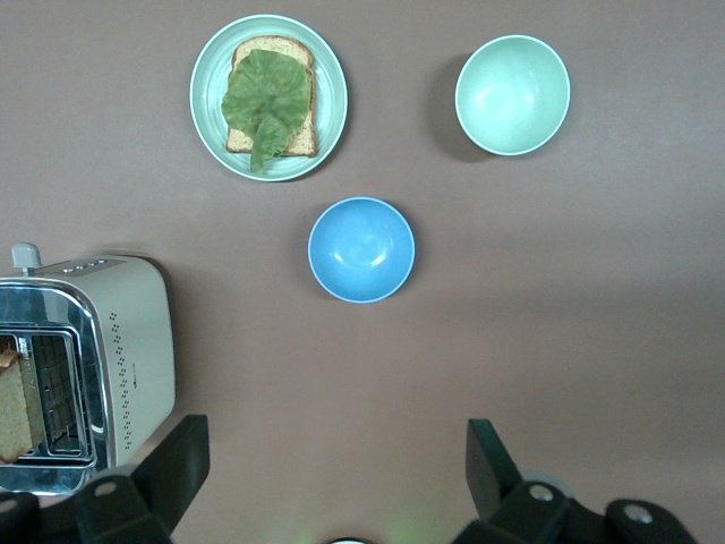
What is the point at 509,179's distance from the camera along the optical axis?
58.8cm

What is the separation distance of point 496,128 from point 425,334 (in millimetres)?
294

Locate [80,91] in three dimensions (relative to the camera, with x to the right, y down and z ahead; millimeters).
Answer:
(-377, -245, 575)

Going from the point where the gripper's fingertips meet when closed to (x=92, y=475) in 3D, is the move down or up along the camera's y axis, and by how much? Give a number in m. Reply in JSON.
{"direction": "down", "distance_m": 0.161}

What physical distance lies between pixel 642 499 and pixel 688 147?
0.526 meters

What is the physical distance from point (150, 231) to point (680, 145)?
726 mm

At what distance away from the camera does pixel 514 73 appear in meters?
0.543

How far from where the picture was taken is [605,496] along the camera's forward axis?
67.7 centimetres

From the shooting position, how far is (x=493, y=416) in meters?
0.655

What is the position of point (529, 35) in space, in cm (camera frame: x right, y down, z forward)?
(20.7, -30.6, 55.2)

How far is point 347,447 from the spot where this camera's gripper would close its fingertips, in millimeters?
543

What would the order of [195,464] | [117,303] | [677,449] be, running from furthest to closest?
[677,449]
[117,303]
[195,464]

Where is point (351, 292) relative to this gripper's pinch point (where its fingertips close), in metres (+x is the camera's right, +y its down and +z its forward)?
(-0.009, -0.041, 0.416)

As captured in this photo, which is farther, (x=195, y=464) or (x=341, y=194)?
(x=341, y=194)

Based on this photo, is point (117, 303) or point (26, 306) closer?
point (26, 306)

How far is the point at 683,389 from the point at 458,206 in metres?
0.432

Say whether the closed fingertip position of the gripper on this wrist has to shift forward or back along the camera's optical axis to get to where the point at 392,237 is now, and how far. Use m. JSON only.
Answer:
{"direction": "forward", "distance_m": 0.428}

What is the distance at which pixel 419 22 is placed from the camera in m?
0.552

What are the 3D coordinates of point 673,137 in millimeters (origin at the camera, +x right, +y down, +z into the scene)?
(404, -183, 572)

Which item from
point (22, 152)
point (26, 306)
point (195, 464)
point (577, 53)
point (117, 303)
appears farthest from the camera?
point (22, 152)

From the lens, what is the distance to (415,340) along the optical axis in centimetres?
63.5

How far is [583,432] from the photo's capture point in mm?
656

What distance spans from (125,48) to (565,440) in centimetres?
82.6

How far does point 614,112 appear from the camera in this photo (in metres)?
0.568

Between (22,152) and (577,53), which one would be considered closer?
(577,53)

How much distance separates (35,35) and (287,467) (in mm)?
688

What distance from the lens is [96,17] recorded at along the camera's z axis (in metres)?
0.557
